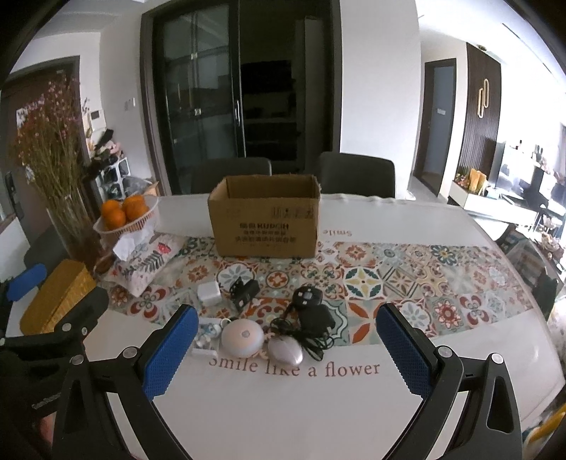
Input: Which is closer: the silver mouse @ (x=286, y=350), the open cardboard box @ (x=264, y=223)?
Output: The silver mouse is the nearer one.
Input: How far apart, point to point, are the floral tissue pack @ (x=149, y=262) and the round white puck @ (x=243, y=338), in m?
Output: Just about 0.298 m.
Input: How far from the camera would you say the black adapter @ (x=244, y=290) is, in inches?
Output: The black adapter @ (x=244, y=290) sits about 15.8 in away.
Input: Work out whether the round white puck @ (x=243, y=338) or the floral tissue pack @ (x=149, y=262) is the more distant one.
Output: The more distant is the floral tissue pack.
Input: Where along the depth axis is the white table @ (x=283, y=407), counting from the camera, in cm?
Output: It's roughly 25.0 cm from the lens.
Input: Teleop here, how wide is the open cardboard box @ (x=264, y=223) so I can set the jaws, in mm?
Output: It measures about 229 mm.
